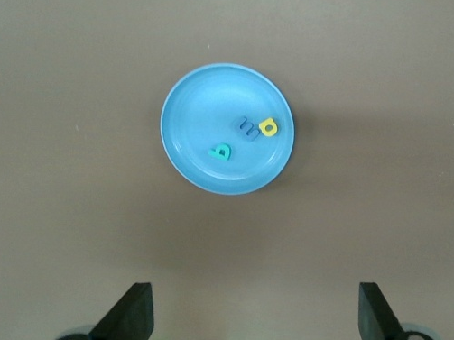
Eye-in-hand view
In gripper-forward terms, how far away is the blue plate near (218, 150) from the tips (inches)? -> Roughly 15.0 in
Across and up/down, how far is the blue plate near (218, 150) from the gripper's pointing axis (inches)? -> 3.3 in to the left, 1.6 in up
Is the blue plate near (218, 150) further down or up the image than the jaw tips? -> Up
